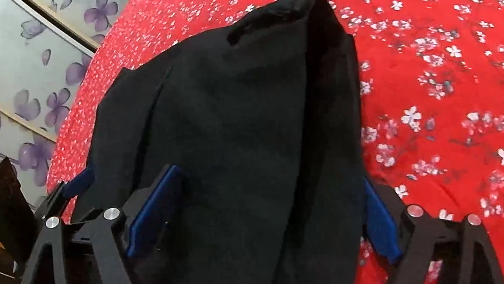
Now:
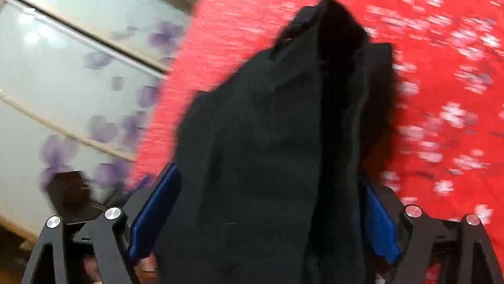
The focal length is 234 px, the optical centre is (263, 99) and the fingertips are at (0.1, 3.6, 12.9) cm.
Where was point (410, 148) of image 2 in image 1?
[364, 149]
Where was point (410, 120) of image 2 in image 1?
[364, 121]
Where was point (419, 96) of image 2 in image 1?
[375, 96]
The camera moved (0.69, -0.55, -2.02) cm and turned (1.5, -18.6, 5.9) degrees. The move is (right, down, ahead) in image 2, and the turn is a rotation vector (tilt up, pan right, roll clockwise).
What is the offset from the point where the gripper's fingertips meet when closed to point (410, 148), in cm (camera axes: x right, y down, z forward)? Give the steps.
Same point in image 1: (364, 149)
Lens distortion: too large to triangulate
Estimated depth: about 11.2 cm
Right of the camera: about 8.3 cm
Down from the camera: about 2.8 cm
From the fingertips = (right, down, depth) - fingertips = (8.3, 2.8, 11.2) - (0.1, 3.6, 12.9) = (8.2, -0.8, -1.7) cm
Between the fingers? no
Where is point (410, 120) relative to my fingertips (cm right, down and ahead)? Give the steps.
Same point in image 1: (364, 121)
Lens distortion: too large to triangulate
Estimated depth: about 11.8 cm
Right of the camera: about 8.6 cm
Down from the camera: about 1.2 cm
From the fingertips = (right, down, depth) - fingertips = (8.6, 1.2, 11.8) - (0.1, 3.6, 12.9) = (8.5, -2.4, -1.1) cm
Between the fingers? no
